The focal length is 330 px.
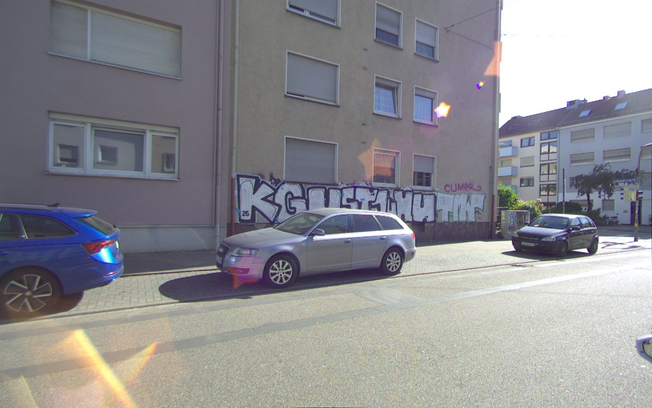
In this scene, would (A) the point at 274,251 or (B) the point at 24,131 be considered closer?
(A) the point at 274,251

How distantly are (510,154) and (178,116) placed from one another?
5130cm

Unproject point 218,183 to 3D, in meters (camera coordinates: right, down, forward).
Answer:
(-3.29, -0.65, 9.96)

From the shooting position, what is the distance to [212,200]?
9924 millimetres

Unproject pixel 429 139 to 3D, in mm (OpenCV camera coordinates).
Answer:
(4401, -2808, 14594)

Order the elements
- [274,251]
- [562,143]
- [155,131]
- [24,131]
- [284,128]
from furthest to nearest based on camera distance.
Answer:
1. [562,143]
2. [284,128]
3. [155,131]
4. [24,131]
5. [274,251]

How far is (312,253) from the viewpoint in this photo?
6706 millimetres

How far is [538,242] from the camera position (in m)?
11.6

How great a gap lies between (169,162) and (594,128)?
48849mm

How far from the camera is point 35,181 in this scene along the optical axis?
7.92 metres

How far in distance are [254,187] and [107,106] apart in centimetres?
435

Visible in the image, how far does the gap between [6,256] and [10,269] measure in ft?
0.58

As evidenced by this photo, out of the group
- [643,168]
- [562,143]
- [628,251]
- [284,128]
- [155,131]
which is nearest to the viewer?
[155,131]

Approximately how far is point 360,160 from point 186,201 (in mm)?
6354

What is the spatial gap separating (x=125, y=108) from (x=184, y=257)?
4.12m

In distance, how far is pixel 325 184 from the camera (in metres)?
12.0

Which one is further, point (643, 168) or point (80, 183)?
point (643, 168)

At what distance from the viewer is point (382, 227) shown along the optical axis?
784 centimetres

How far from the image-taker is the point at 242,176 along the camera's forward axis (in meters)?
10.4

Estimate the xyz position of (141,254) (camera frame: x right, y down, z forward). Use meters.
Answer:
(-4.90, 1.20, 8.75)

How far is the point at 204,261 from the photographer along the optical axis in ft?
26.5

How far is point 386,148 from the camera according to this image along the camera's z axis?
44.5 feet

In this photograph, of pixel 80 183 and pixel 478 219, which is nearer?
pixel 80 183
